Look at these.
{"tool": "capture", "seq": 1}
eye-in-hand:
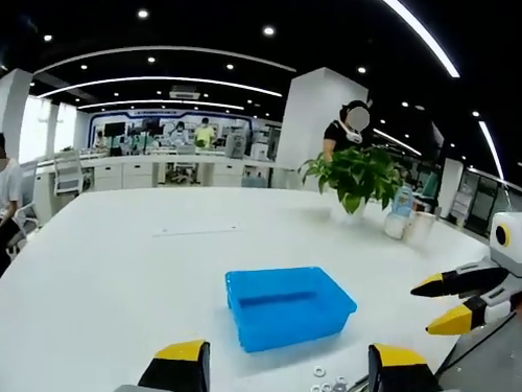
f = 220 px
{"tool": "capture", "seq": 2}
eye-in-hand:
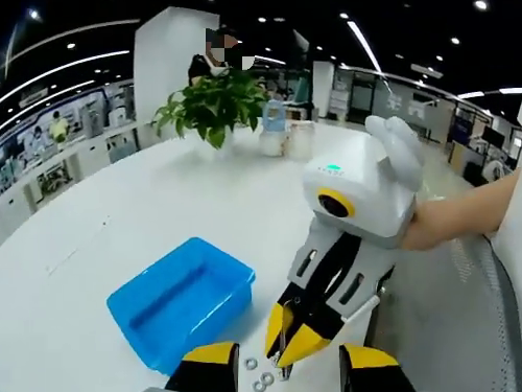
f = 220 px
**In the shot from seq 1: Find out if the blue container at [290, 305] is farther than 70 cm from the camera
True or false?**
False.

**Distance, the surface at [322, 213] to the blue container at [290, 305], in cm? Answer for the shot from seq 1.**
I'd say 63.0 cm.

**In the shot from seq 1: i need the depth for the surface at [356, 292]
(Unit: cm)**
Around 37.2 cm.

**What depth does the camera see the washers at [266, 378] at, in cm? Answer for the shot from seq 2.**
It's roughly 17.2 cm from the lens.

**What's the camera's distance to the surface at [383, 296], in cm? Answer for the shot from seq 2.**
Estimated at 25.9 cm.

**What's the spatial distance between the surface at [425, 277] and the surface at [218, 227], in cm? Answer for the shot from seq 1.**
60.4 cm or so.

